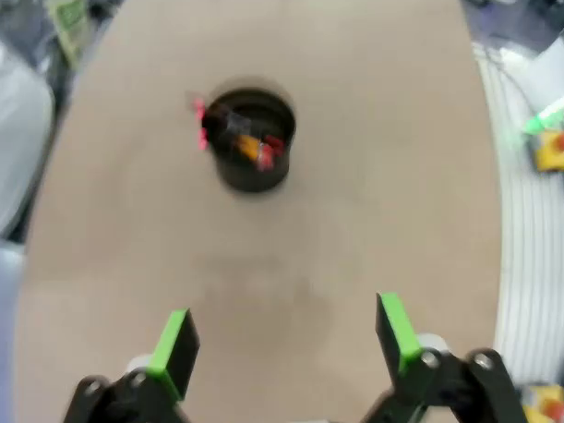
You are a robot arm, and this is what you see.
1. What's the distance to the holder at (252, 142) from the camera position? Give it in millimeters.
Roughly 289 millimeters.
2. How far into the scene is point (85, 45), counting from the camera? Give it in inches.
Roughly 53.2 inches.
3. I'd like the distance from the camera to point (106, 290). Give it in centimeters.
33.3 centimeters from the camera.
